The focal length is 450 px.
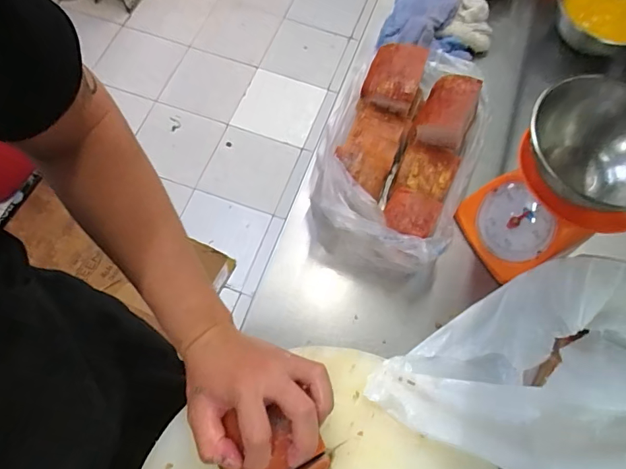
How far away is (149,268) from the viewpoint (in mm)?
429

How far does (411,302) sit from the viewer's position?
61.9 centimetres

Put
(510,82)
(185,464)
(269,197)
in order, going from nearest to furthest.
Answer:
(185,464), (510,82), (269,197)

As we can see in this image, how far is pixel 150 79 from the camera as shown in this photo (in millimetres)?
1787

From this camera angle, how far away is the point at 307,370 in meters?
0.40

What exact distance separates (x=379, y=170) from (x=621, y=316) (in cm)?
32.9

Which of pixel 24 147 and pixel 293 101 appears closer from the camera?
pixel 24 147

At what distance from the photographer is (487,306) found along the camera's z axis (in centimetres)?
53.6

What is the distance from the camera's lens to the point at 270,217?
5.047 ft

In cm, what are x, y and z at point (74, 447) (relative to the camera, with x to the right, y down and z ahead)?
(-18.6, 16.6, 35.1)

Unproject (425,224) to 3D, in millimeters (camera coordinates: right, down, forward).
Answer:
(147, -12, 592)

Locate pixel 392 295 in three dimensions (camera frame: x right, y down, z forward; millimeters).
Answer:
(111, 85, 625)

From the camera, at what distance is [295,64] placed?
67.56 inches

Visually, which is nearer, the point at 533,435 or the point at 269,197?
the point at 533,435

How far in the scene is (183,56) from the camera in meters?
1.76

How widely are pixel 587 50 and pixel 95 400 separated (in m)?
0.84

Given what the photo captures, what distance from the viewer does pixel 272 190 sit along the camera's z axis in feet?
5.30

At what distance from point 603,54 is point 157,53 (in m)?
1.53

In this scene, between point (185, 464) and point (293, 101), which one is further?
point (293, 101)

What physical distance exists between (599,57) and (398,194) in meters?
0.43

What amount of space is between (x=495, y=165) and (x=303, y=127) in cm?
101.9

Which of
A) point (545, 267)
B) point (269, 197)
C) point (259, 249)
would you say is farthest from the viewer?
point (269, 197)

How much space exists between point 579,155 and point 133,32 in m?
1.71
